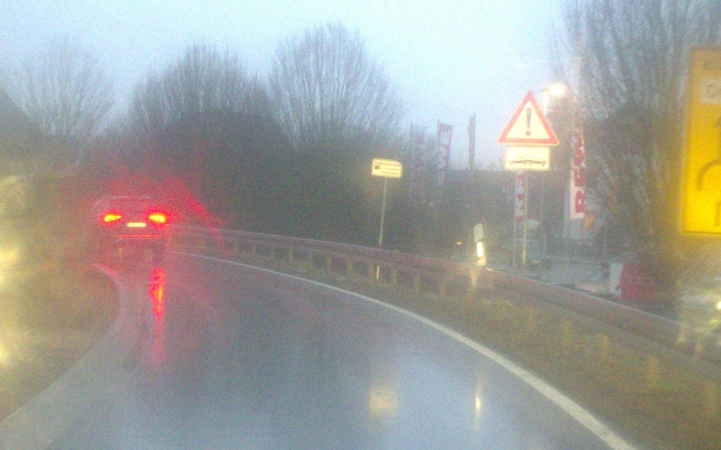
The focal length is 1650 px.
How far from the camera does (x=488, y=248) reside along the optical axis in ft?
70.7

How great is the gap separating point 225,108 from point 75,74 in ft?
118

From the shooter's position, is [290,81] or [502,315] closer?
[502,315]

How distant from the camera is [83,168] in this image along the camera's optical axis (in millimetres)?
23064

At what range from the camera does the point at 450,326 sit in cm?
2133

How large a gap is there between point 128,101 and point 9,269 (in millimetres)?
8014

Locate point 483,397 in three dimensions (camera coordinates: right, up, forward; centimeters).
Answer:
(161, -225, 2160)

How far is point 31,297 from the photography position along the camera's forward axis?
15.5 meters

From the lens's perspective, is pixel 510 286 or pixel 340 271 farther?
pixel 340 271

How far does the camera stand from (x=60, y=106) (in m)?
23.2

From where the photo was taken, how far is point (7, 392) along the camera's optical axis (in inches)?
483

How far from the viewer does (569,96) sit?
22135 millimetres

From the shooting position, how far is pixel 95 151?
76.8 ft

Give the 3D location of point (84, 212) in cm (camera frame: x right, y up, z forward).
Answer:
(-386, 18, 2310)

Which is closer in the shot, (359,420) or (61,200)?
(61,200)

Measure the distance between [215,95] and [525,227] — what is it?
37958mm

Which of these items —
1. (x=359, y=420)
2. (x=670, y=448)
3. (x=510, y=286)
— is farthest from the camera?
(x=359, y=420)

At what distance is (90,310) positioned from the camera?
1805cm

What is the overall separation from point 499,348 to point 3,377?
21.3 ft

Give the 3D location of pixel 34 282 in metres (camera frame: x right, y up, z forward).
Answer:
(-3.03, -0.53, 15.43)

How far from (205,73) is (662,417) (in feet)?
158

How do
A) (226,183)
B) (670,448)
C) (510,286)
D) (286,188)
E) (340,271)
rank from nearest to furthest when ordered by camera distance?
(670,448) → (510,286) → (340,271) → (286,188) → (226,183)

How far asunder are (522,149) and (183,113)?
3791cm
